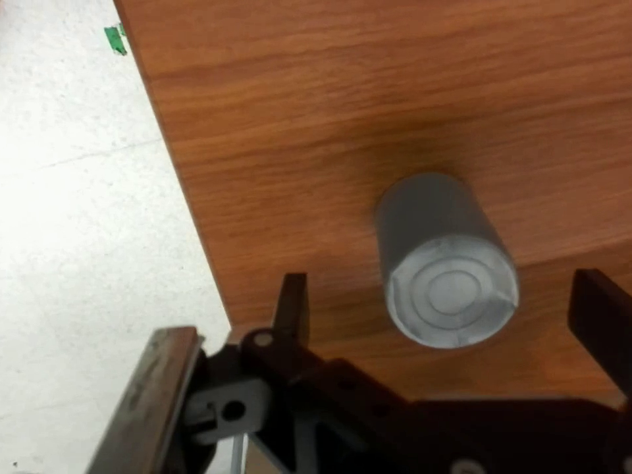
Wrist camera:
viewer distance to the grey block at (451, 293): 154 mm
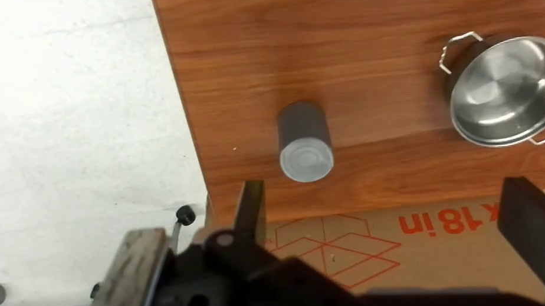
viewer distance to the spot at pixel (474, 80): 372 mm
